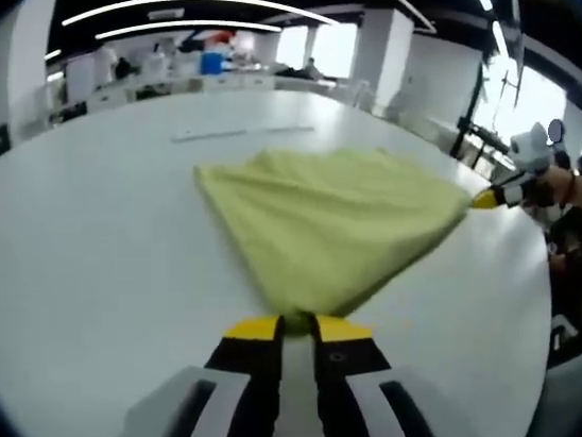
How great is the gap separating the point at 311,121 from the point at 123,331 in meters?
0.534

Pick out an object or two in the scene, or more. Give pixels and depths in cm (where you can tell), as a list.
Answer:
- white worktop (85, 248)
- yellow garment (335, 227): 18.4 cm

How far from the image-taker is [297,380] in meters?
0.095

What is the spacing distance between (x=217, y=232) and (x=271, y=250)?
0.163 feet

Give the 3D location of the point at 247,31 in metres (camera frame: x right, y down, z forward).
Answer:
(-1.224, -5.188, 4.592)

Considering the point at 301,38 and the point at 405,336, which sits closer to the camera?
the point at 405,336

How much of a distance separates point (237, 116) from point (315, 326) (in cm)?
48.3

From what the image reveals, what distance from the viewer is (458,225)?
0.781 feet

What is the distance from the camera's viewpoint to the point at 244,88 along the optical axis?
2.020 m

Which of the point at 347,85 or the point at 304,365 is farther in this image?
the point at 347,85

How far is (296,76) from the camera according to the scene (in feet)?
7.716

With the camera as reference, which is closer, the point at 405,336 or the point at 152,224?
the point at 405,336

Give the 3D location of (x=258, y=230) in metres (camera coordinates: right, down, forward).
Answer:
(-0.025, 0.009, 0.174)

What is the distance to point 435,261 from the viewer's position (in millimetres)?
179

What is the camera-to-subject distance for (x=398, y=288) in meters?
0.150

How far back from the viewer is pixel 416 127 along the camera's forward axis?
371.6 cm

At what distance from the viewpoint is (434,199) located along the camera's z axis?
26.7 cm

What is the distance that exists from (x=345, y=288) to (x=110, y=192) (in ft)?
0.832
